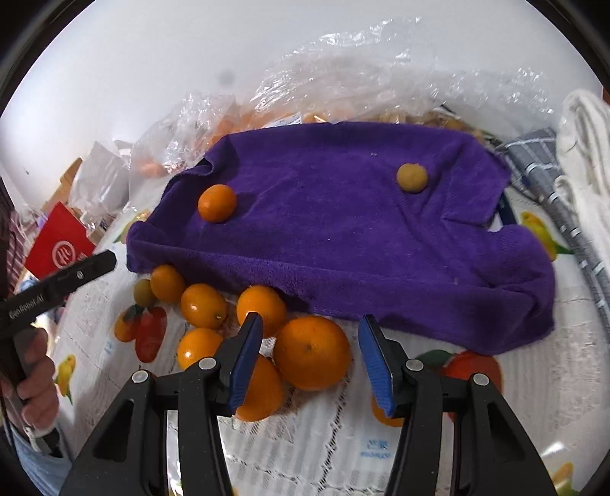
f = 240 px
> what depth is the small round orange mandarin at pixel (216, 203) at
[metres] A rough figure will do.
0.20
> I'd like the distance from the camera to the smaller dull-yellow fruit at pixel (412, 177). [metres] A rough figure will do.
0.18
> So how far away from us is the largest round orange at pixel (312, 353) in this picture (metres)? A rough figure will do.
0.11
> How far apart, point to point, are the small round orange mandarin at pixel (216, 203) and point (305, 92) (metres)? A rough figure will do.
0.21
